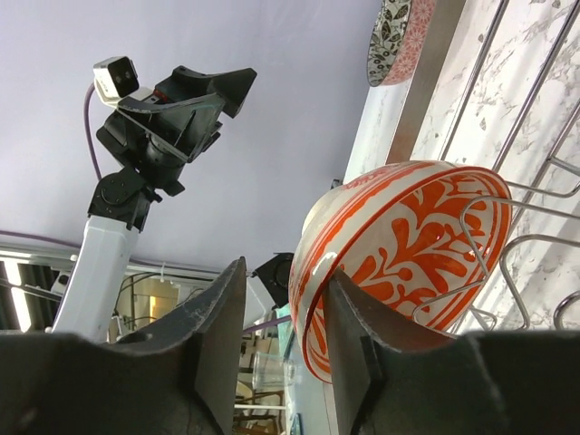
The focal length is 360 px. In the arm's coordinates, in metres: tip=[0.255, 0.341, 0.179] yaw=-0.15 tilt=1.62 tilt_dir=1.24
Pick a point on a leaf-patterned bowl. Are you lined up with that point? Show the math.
Leaf-patterned bowl: at (387, 227)
Going straight down, the gripper lands at: (297, 269)
Offset right in the picture ≈ 0.011 m
Offset up in the picture ≈ 0.026 m
Picture right, in the arm's axes = (cos(yaw), sin(yaw)) = (cos(-0.15), sin(-0.15)) = (0.989, -0.149)
Picture up, in the arm's axes = (-sin(yaw), cos(yaw)) = (0.149, 0.989)
Move = offset right × picture right + offset up × picture up = 0.011 × (0.989, -0.149) + 0.026 × (0.149, 0.989) = (0.015, 0.024) m
Goal = tip + move = (0.255, 0.341) + (0.015, 0.024) = (0.270, 0.365) m
Length of the move = √(0.015² + 0.024²) = 0.028 m
Lined up (within 0.02 m)? 0.028 ≥ 0.02, so no
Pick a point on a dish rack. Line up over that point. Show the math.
Dish rack: at (486, 319)
Going straight down, the gripper lands at: (297, 269)
Offset right in the picture ≈ -0.076 m, ignoring height (the point only appears right of the landing spot because of the viewpoint)
Offset up in the picture ≈ 0.053 m, ignoring height (the point only appears below the landing spot because of the viewpoint)
Picture right, in the arm's axes = (cos(yaw), sin(yaw)) = (cos(-0.15), sin(-0.15)) = (0.989, -0.149)
Picture up, in the arm's axes = (-sin(yaw), cos(yaw)) = (0.149, 0.989)
Move = offset right × picture right + offset up × picture up = -0.076 × (0.989, -0.149) + 0.053 × (0.149, 0.989) = (-0.067, 0.064) m
Goal = tip + move = (0.255, 0.341) + (-0.067, 0.064) = (0.188, 0.405) m
Length of the move = √((-0.067)² + 0.064²) = 0.093 m
Lined up already (within 0.02 m)? 0.093 ≥ 0.02, so no
